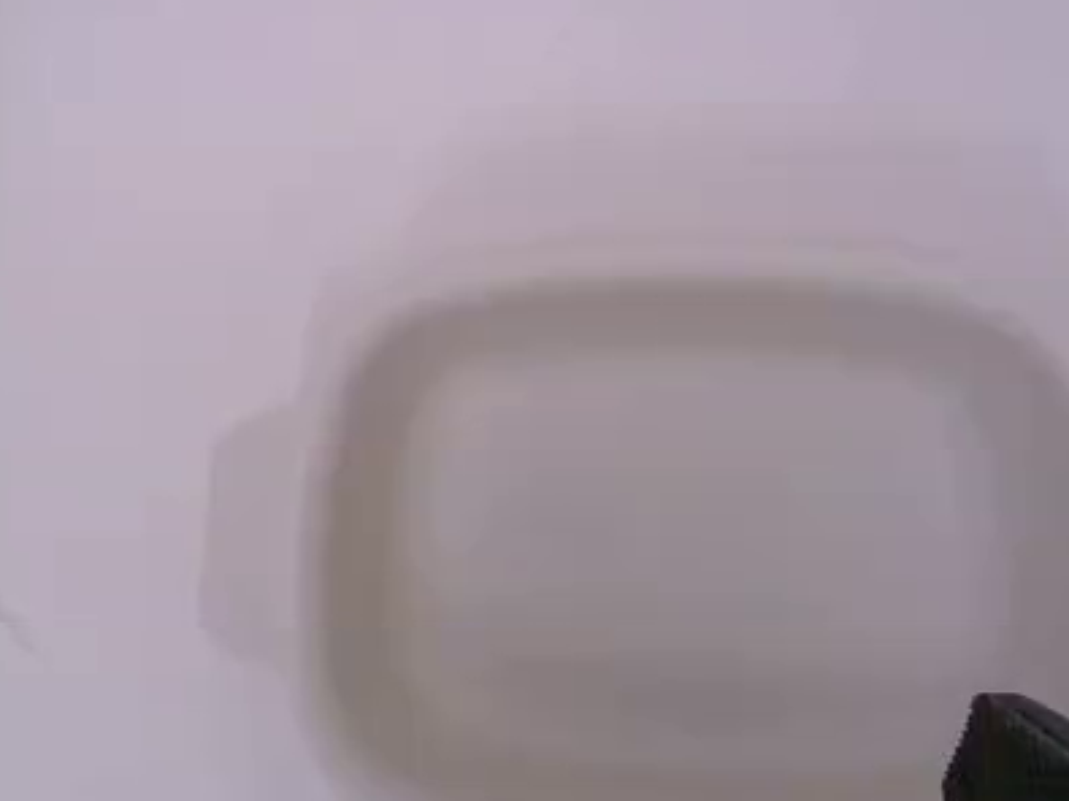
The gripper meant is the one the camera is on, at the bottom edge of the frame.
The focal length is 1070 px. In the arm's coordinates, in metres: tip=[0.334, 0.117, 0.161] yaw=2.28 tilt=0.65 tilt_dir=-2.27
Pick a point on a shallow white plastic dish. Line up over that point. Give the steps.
Shallow white plastic dish: at (699, 529)
Where the gripper would land: (544, 638)
Gap right in the picture ≈ 0.043 m
Gap up in the picture ≈ 0.028 m
Picture right, in the arm's axes = (cos(yaw), sin(yaw)) = (cos(2.28), sin(2.28)) = (-0.651, 0.759)
Picture up, in the arm's axes = (-sin(yaw), cos(yaw)) = (-0.759, -0.651)
Move = gap right × picture right + gap up × picture up = 0.043 × (-0.651, 0.759) + 0.028 × (-0.759, -0.651) = (-0.049, 0.014) m
New position = tip + move = (0.334, 0.117) + (-0.049, 0.014) = (0.285, 0.131) m
Length of the move = √((-0.049)² + 0.014²) = 0.051 m
Lined up to begin with (within 0.02 m)? 0.051 ≥ 0.02, so no
